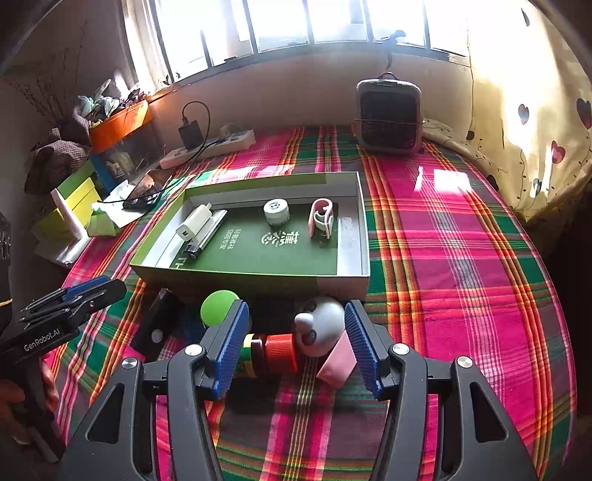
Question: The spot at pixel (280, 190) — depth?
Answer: about 279 mm

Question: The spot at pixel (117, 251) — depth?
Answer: about 291 mm

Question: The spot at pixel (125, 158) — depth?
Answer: about 494 mm

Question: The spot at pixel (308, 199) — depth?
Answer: about 278 mm

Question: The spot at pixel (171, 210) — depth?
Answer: about 273 mm

